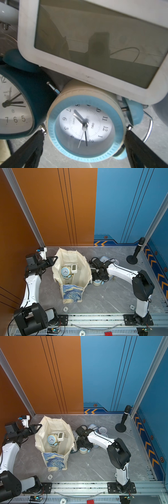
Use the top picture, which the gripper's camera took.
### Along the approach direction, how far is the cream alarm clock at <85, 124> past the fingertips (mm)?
10mm

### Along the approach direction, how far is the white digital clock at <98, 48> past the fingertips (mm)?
21mm

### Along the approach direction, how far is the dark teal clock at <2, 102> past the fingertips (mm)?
26mm

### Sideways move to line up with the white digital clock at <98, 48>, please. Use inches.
Right by 0.4in

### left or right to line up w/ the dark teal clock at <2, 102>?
Left

